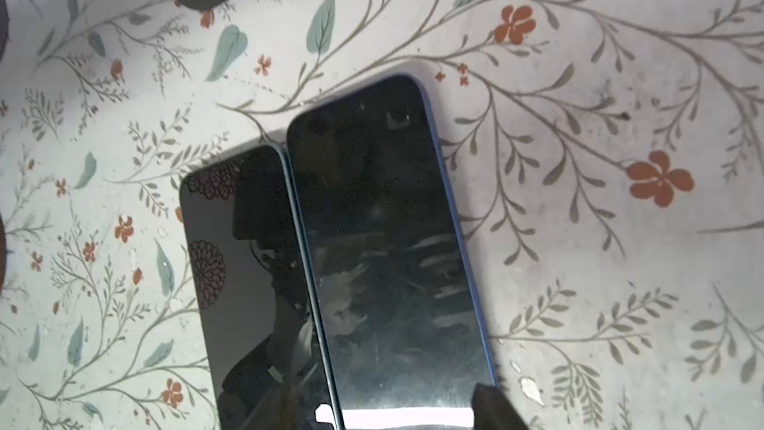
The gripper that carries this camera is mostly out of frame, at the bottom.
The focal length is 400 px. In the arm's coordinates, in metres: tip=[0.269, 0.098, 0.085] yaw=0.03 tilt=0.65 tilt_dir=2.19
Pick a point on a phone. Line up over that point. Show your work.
Phone: at (403, 326)
Where the gripper would land: (456, 330)
Gap right in the image ≈ -0.023 m
Gap up in the image ≈ 0.000 m
Image right, in the arm's axes = (cos(yaw), sin(yaw)) = (cos(0.03), sin(0.03)) = (1.000, 0.030)
Image up, in the arm's axes = (-sin(yaw), cos(yaw)) = (-0.030, 1.000)
Move = gap right × image right + gap up × image up = -0.023 × (1.000, 0.030) + 0.000 × (-0.030, 1.000) = (-0.023, -0.001) m
Goal = tip + move = (0.269, 0.098) + (-0.023, -0.001) = (0.246, 0.097) m
Length of the move = √((-0.023)² + (-0.001)²) = 0.023 m
Already lined up (within 0.02 m)? 0.023 ≥ 0.02, so no
